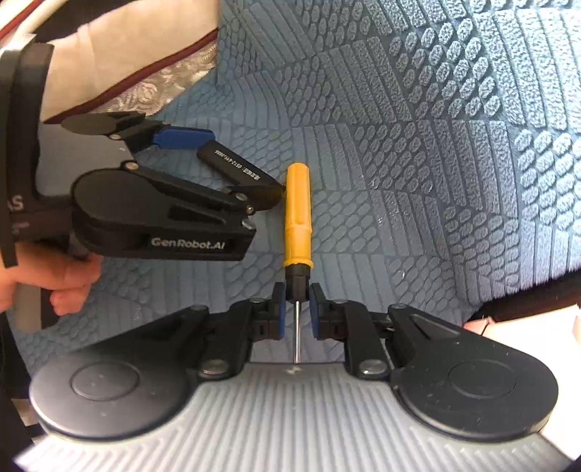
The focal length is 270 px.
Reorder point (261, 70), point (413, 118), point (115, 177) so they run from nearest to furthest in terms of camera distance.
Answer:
point (115, 177) < point (413, 118) < point (261, 70)

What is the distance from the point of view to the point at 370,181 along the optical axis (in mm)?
220

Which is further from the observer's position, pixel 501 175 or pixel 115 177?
pixel 501 175

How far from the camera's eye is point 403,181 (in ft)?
0.637

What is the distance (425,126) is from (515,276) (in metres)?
0.124

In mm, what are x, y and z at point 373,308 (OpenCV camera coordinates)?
(60, 64, 194)

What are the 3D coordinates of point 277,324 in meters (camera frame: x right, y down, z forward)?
(-0.006, 0.036, 0.093)

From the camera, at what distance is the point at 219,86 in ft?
0.826

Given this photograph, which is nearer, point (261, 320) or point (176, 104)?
point (261, 320)

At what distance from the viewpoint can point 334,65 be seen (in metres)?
0.174

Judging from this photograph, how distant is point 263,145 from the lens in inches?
9.39

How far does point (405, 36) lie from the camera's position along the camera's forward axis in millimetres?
119

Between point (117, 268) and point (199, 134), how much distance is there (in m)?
0.131

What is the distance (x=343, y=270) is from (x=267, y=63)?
0.191 m

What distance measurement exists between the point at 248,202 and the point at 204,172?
0.341ft

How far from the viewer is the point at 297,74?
20.4cm

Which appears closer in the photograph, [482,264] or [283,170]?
[482,264]

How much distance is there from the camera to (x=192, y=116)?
238mm

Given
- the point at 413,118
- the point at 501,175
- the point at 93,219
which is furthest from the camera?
the point at 413,118

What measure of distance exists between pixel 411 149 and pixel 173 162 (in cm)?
20.0

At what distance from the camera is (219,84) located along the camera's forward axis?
251 mm

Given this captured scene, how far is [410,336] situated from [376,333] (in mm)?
10

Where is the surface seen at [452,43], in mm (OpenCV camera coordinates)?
(83, -96, 100)
